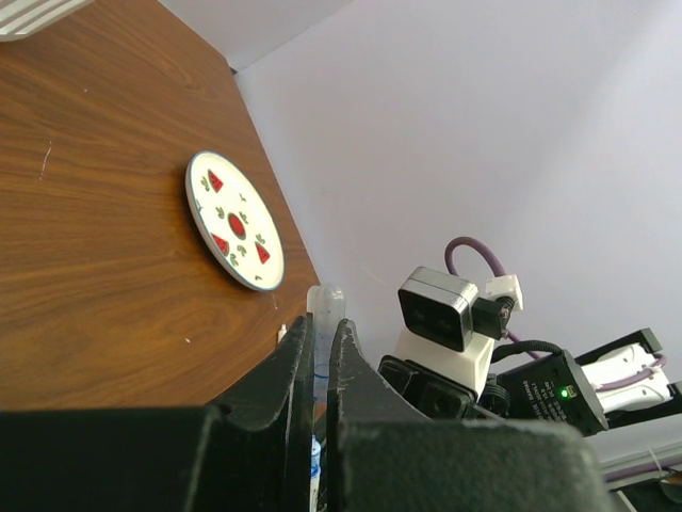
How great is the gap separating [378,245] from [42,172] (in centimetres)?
61.9

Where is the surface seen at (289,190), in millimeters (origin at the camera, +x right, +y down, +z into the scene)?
(-128, -152, 913)

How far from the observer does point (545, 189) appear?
771 millimetres

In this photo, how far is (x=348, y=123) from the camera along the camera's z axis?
87.7 cm

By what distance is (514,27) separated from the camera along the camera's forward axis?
78.5 centimetres

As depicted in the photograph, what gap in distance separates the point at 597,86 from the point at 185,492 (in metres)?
0.913

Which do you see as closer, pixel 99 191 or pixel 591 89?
pixel 99 191

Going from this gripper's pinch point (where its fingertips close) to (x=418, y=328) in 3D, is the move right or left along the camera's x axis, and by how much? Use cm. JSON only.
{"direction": "right", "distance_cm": 5.2}

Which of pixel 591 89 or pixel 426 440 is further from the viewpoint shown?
pixel 591 89

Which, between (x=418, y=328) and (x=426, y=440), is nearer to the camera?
(x=426, y=440)

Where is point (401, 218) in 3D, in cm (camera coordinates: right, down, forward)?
(10.9, -8.4, 84.7)

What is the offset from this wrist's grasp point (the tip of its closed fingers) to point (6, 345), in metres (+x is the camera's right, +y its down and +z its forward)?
(-0.197, 0.027, 0.099)

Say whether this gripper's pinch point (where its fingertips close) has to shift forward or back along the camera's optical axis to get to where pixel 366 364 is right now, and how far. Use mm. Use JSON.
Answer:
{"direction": "back", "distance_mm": 49}

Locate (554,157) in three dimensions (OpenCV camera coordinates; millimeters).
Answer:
(384, -190, 766)

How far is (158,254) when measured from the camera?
0.411 metres

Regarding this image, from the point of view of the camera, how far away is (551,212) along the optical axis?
768mm

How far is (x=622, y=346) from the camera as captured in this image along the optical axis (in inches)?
18.33

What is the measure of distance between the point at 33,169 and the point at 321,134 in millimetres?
638

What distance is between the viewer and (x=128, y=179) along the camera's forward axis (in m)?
0.416

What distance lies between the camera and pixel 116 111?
44.5cm

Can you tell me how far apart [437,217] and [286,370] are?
2.511ft

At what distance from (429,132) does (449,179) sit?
4.05 inches

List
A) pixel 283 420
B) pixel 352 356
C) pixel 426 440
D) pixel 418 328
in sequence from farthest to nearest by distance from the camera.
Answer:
pixel 418 328
pixel 352 356
pixel 283 420
pixel 426 440

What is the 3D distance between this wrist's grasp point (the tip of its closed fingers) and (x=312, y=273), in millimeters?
666

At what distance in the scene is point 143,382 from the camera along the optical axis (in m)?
0.328

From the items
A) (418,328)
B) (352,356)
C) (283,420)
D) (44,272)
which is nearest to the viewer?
(283,420)

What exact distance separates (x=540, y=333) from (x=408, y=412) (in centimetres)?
79.4
